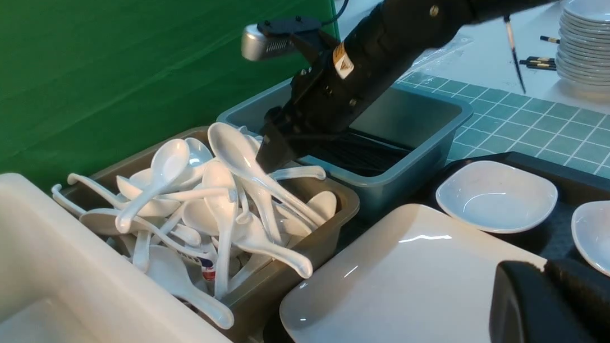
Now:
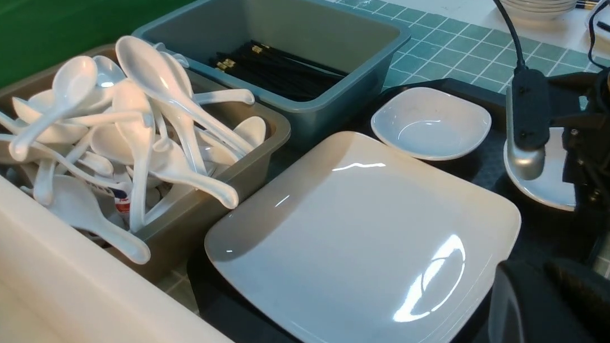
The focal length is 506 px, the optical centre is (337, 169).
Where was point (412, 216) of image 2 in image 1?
[479, 288]
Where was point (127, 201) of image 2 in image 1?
[212, 270]
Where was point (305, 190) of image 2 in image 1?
[373, 261]
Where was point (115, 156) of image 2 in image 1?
[203, 228]
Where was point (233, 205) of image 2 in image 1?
[308, 274]
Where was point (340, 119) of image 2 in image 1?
[406, 193]
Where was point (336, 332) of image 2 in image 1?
out of view
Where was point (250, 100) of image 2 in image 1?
[322, 176]
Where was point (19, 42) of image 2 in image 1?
[124, 128]
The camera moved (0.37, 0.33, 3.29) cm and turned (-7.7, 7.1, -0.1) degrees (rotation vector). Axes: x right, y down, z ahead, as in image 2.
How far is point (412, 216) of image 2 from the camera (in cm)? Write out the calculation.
Match in image 1: (479, 288)
Lens distortion: small
Corrected for the turn = (479, 288) rotated by (7.7, -7.1, 0.1) degrees = (411, 216)
Shift in x = 411 - 412 = -1 px, too small to triangulate
Depth: about 51.6 cm
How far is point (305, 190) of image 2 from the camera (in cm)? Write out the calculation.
Match in image 1: (373, 261)
Lens distortion: small
Corrected for the turn = (373, 261) rotated by (7.7, -7.1, 0.1) degrees = (310, 192)
Shift in x = 310 - 305 = 5 px, too small to triangulate
Depth: about 54.6 cm
